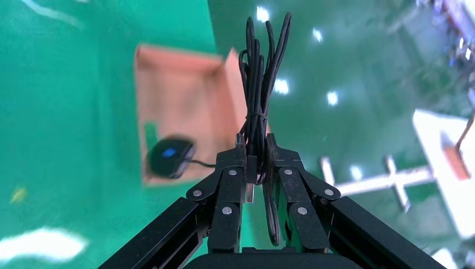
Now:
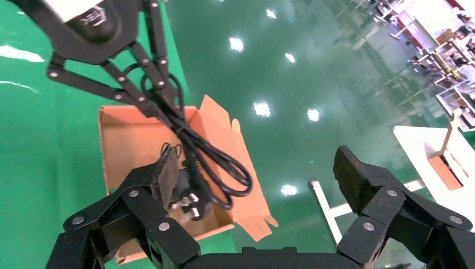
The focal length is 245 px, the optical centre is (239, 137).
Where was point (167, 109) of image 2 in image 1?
moved
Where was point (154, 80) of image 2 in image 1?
moved
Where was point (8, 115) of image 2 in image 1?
[58, 43]
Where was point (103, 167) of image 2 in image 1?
[136, 102]
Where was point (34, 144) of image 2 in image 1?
[79, 72]
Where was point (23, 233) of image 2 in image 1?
[69, 145]
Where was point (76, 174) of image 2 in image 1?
[113, 104]
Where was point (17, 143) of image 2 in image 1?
[65, 69]
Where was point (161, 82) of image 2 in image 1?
moved
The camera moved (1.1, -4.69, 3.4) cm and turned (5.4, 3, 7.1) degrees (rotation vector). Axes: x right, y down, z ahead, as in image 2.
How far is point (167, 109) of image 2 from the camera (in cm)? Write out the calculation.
Match in image 1: it moved, so can't triangulate
Depth ≈ 25.3 cm
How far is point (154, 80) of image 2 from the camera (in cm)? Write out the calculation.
Match in image 1: it moved, so can't triangulate
Depth ≈ 23.2 cm
